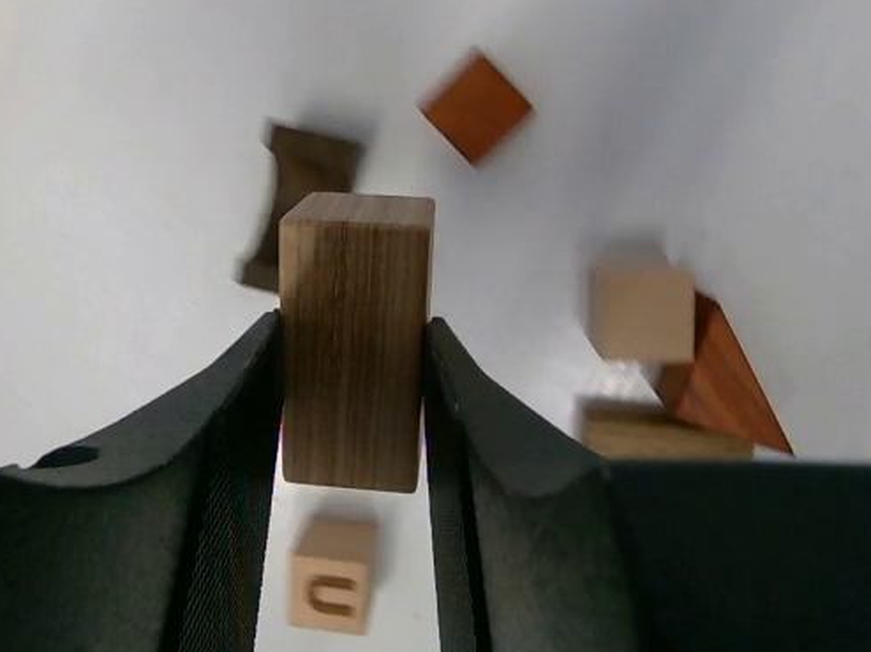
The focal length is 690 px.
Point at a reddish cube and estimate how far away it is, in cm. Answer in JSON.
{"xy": [475, 108], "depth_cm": 24.9}
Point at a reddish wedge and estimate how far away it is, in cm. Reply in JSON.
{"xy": [727, 385], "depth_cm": 23.4}
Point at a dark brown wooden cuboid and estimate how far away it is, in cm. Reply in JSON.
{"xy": [358, 349], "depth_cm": 14.0}
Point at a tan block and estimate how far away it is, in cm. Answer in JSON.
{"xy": [651, 432], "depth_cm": 24.7}
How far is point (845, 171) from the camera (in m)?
0.245
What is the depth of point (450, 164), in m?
0.266
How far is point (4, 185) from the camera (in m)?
0.295
